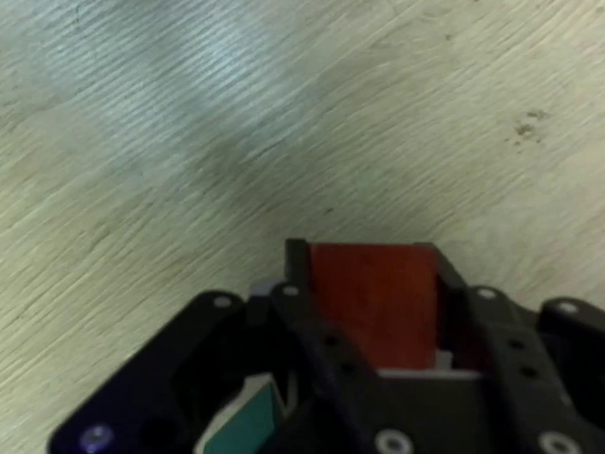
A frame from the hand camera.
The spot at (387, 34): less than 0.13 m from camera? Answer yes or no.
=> No.
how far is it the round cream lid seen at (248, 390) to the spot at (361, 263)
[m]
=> There isn't a round cream lid in this view.
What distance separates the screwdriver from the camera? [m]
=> This image doesn't seem to have a screwdriver in it.
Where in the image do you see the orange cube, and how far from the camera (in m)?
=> (377, 302), 0.147 m
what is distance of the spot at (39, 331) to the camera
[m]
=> The spot at (39, 331) has a depth from the camera of 0.229 m.
